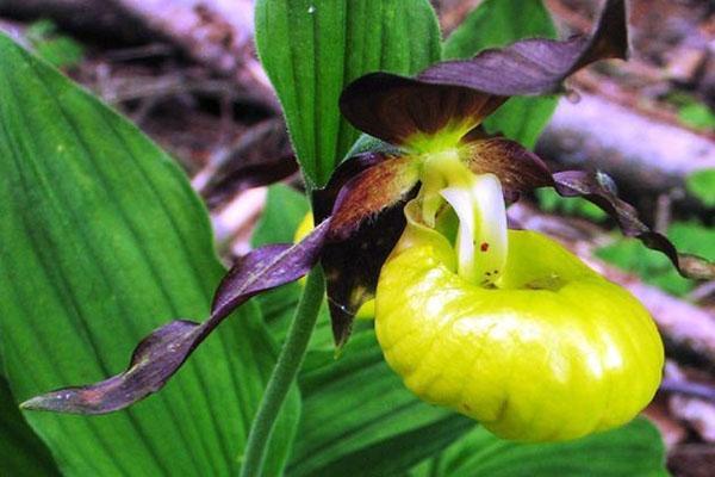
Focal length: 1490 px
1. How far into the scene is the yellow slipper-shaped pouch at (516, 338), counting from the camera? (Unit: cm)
16.1 cm
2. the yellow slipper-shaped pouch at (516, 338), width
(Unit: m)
0.022 m
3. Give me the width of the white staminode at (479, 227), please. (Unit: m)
0.006 m
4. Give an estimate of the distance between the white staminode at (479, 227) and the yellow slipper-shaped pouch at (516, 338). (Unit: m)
0.025 m
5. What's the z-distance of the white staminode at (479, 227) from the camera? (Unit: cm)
18.3 cm
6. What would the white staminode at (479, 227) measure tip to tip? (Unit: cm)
1.3 cm
